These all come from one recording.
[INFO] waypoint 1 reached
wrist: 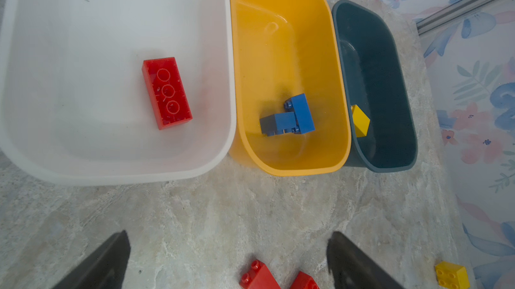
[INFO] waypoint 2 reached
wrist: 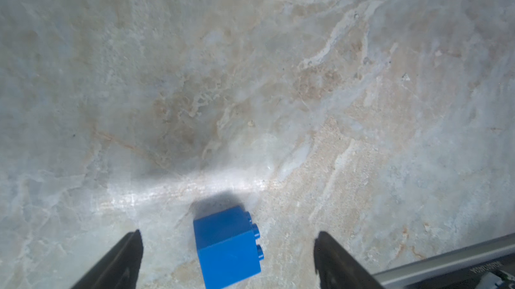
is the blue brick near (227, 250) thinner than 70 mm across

Yes.

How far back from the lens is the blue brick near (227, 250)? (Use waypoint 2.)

The camera sees the blue brick near (227, 250) at a depth of 139 mm.

